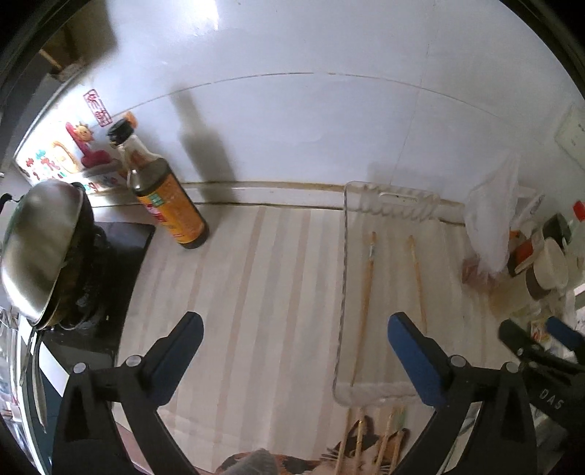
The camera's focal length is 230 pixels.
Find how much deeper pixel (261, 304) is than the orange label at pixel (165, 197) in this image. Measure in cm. 6.3
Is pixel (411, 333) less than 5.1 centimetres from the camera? no
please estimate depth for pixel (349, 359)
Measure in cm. 26.8
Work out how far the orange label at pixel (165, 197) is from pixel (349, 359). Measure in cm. 32.4
